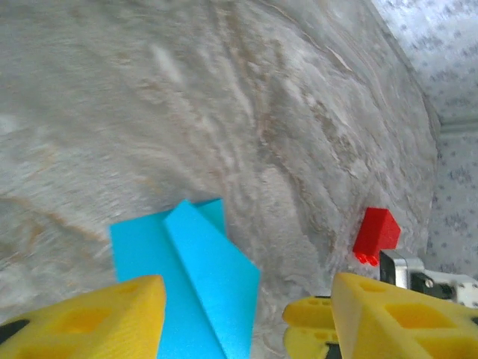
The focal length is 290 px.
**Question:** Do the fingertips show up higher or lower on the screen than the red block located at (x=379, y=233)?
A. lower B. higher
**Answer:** A. lower

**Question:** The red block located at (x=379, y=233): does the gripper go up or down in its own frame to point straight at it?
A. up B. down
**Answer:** B. down

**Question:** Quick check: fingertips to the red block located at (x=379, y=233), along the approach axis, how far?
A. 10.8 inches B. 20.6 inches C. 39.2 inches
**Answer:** A. 10.8 inches

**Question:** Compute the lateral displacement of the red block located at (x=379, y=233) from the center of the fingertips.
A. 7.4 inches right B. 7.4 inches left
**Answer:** A. 7.4 inches right

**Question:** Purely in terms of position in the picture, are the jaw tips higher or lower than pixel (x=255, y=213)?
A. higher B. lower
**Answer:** B. lower

